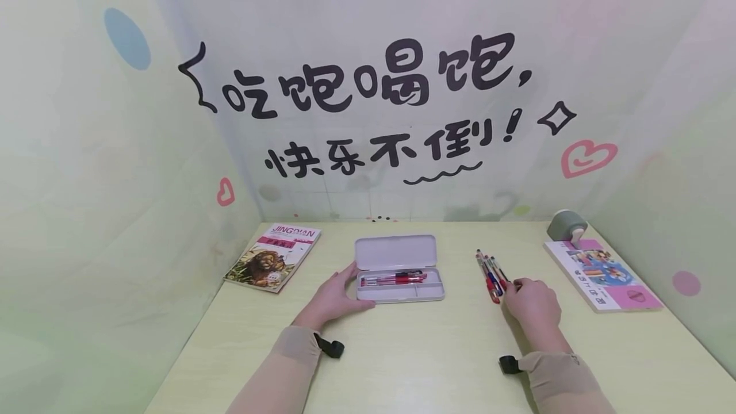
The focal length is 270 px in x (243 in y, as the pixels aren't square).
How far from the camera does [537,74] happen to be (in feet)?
1.69

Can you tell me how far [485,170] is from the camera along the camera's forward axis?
671 mm

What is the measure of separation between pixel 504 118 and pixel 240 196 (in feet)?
2.26

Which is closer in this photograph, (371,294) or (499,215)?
(371,294)

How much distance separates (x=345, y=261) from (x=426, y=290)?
220 millimetres

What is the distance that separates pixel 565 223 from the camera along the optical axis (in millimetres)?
658

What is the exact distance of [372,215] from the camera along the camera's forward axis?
0.81 meters

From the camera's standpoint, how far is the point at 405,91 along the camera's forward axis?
537mm

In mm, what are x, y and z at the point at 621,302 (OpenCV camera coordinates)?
(507, 215, 537)

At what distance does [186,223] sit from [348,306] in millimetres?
373

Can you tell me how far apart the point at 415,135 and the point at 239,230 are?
556 mm

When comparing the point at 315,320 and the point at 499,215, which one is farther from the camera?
the point at 499,215

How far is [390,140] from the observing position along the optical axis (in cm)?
61.9

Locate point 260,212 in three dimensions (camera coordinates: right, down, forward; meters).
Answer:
(-0.343, 0.024, 0.842)

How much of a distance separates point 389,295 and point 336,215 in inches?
13.07

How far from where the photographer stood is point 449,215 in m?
0.79

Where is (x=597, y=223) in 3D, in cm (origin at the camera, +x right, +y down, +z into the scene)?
(62.0, 5.4, 72.7)

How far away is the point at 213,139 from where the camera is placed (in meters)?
0.62

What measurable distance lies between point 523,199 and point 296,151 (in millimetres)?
609

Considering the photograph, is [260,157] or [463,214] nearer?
[260,157]

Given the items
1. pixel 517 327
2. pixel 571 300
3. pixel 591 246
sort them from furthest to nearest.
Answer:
1. pixel 591 246
2. pixel 571 300
3. pixel 517 327

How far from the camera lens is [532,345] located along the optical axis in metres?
0.46

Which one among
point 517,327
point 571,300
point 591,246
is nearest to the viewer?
point 517,327
